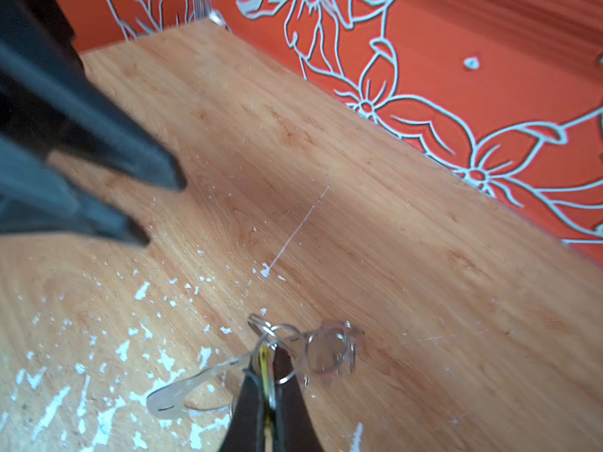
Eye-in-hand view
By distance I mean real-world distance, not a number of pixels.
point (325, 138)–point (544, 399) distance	42 centimetres
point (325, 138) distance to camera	47 centimetres
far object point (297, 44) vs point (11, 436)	point (297, 44)
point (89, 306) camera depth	24 centimetres
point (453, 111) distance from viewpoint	46 centimetres
